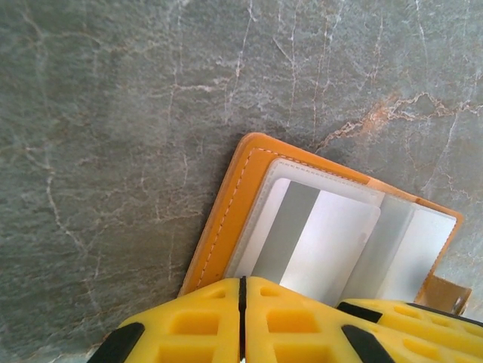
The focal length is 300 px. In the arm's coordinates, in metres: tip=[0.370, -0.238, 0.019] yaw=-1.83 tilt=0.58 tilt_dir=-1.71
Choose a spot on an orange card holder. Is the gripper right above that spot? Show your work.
Orange card holder: pixel (225, 215)
Going straight down, the gripper lands at: (229, 279)
Gap right in the picture ~ -0.003 m
Gap up in the picture ~ 0.028 m
Picture right, in the arm's axes = (cos(yaw), sin(yaw)) = (cos(-1.83), sin(-1.83)) = (-0.256, -0.967)
Picture up, in the arm's axes = (-sin(yaw), cos(yaw)) = (0.967, -0.256)
Move = gap right * picture right + gap up * picture up = -0.003 * (-0.256, -0.967) + 0.028 * (0.967, -0.256) = (0.028, -0.004) m
Goal = tip + move = (0.370, -0.238) + (0.028, -0.004) = (0.398, -0.242) m
Distance to move = sqrt(0.028**2 + (-0.004)**2) = 0.028 m
Lined up (within 0.02 m)? 0.028 >= 0.02, so no
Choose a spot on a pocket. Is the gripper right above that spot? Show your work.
Pocket: pixel (324, 242)
Going straight down, the gripper lands at: (229, 279)
Gap right in the picture ~ 0.033 m
Gap up in the picture ~ 0.008 m
Picture right, in the arm's axes = (cos(yaw), sin(yaw)) = (cos(-1.83), sin(-1.83)) = (-0.256, -0.967)
Picture up, in the arm's axes = (-sin(yaw), cos(yaw)) = (0.967, -0.256)
Move = gap right * picture right + gap up * picture up = 0.033 * (-0.256, -0.967) + 0.008 * (0.967, -0.256) = (-0.001, -0.034) m
Goal = tip + move = (0.370, -0.238) + (-0.001, -0.034) = (0.369, -0.272) m
Distance to move = sqrt((-0.001)**2 + (-0.034)**2) = 0.034 m
Lined up (within 0.02 m)? 0.034 >= 0.02, so no
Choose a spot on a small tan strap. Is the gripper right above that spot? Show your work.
Small tan strap: pixel (445, 290)
Going straight down, the gripper lands at: (229, 279)
Gap right in the picture ~ 0.123 m
Gap up in the picture ~ -0.051 m
Picture right, in the arm's axes = (cos(yaw), sin(yaw)) = (cos(-1.83), sin(-1.83)) = (-0.256, -0.967)
Picture up, in the arm's axes = (-sin(yaw), cos(yaw)) = (0.967, -0.256)
Move = gap right * picture right + gap up * picture up = 0.123 * (-0.256, -0.967) + (-0.051) * (0.967, -0.256) = (-0.081, -0.106) m
Goal = tip + move = (0.370, -0.238) + (-0.081, -0.106) = (0.289, -0.344) m
Distance to move = sqrt((-0.081)**2 + (-0.106)**2) = 0.133 m
Lined up (within 0.02 m)? 0.133 >= 0.02, so no
